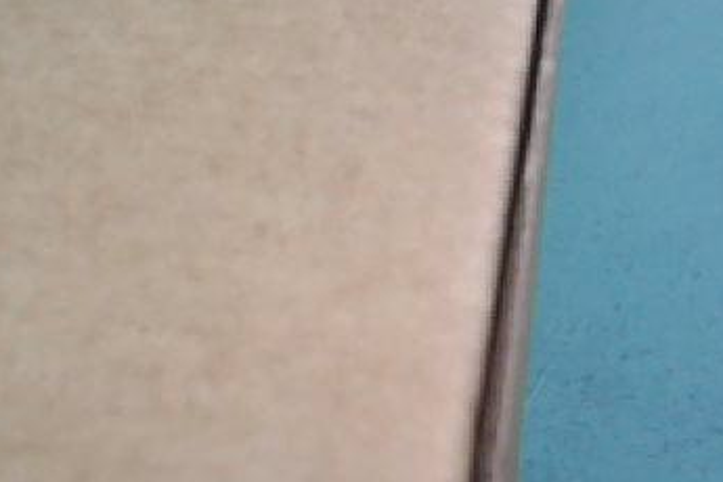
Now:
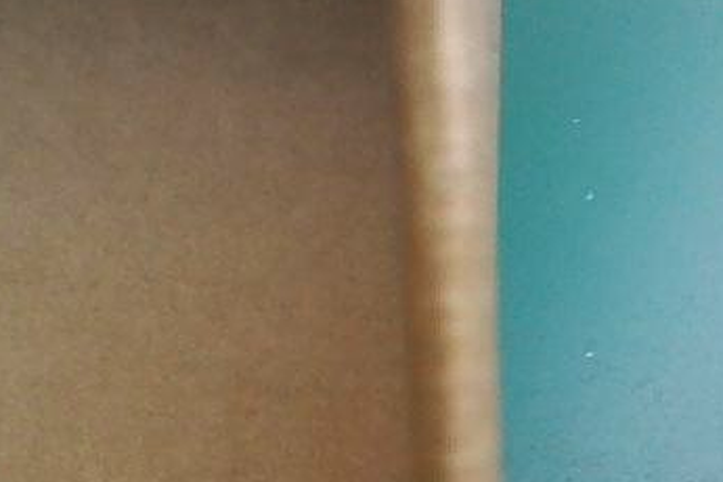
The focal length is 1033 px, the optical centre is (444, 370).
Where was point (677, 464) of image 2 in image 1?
[550, 308]
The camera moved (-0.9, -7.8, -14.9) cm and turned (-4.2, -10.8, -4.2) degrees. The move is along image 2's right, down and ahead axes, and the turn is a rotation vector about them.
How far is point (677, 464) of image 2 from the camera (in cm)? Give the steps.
Same point in image 1: (550, 308)
Lens distortion: small
Without the rotation = (550, 308) rotated by (4.2, 10.8, 4.2) degrees = (762, 243)
Shift in y = 243 - 464 = -221 px
Pixels from centre = 243 - 370 = -127 px
Depth = (focal length * move down - pixels from centre * move ahead) / shift = (1033 * (-7.8) - (-127) * (-14.9)) / (-221) = (-8057.4 - 1892.3) / (-221) = -9949.7 / (-221) = 45.0 cm
